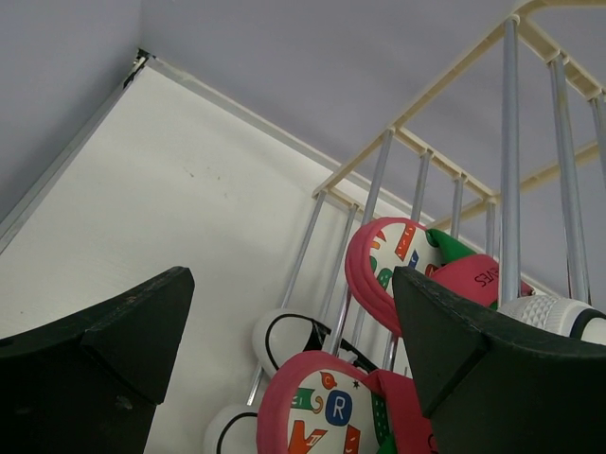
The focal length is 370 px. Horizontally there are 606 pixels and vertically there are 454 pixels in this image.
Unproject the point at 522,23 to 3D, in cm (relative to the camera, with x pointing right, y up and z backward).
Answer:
(18.2, 17.6, -30.7)

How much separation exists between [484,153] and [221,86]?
16.27 inches

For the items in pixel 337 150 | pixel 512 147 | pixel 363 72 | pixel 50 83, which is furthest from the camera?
pixel 337 150

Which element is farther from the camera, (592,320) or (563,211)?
(563,211)

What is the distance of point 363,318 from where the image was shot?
0.542 metres

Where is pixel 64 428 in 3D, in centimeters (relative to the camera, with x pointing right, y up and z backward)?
(-4.7, -3.9, -7.2)

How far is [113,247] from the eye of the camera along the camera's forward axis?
0.428 metres

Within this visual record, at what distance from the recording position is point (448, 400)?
94 millimetres

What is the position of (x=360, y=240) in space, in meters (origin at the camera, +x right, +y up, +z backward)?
(0.047, -0.007, -0.317)

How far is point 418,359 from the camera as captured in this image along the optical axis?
0.385ft

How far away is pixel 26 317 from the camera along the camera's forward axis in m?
0.367

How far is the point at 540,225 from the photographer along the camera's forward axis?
2.096 feet

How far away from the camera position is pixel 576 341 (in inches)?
2.85

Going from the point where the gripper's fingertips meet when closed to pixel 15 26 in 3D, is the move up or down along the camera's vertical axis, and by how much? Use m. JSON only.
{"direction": "up", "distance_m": 0.186}

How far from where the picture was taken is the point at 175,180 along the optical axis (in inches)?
19.40

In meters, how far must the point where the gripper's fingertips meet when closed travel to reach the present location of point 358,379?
0.150

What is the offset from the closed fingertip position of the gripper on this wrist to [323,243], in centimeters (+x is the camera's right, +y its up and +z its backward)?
(3.3, -0.1, -41.4)

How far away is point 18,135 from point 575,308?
18.77 inches

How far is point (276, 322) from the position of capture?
41.5 centimetres

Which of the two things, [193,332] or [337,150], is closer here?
[193,332]

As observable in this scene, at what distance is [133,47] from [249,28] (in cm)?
18.4

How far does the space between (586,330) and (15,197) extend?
1.656ft

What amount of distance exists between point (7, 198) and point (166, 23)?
0.306m

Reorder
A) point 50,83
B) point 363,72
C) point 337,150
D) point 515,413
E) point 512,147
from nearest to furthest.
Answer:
point 515,413, point 512,147, point 50,83, point 363,72, point 337,150

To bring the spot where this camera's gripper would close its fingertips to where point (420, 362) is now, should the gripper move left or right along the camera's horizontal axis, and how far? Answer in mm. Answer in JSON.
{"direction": "right", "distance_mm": 42}

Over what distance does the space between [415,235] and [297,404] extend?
0.184m
